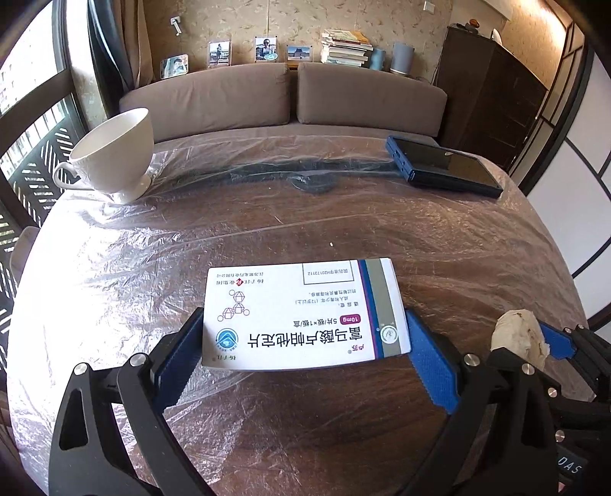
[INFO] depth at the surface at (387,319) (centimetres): 9.9
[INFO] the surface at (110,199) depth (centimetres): 18.1
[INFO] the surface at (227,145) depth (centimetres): 23.0
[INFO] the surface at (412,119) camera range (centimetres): 113.8
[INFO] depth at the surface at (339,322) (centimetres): 9.8
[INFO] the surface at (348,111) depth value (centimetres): 108.4
